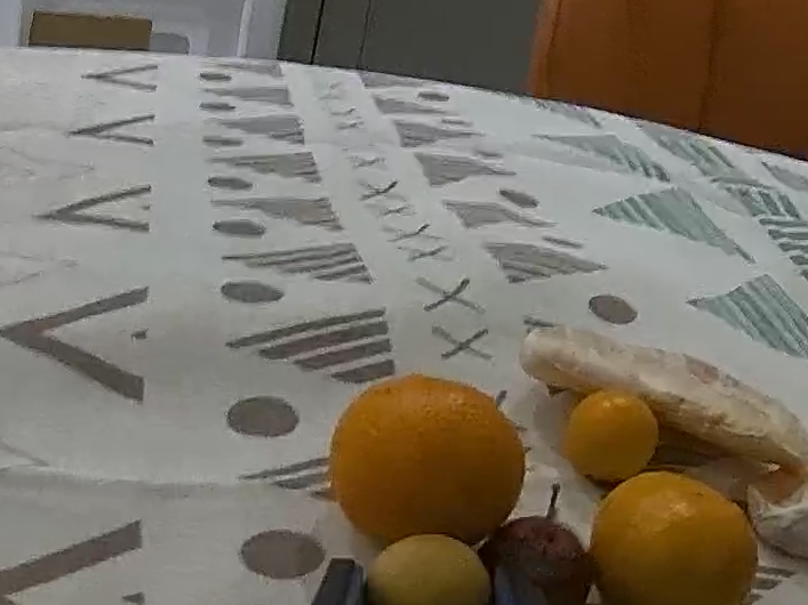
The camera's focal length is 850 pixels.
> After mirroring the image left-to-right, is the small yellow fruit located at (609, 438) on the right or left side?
left
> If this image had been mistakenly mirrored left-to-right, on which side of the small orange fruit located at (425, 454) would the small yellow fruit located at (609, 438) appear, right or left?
left
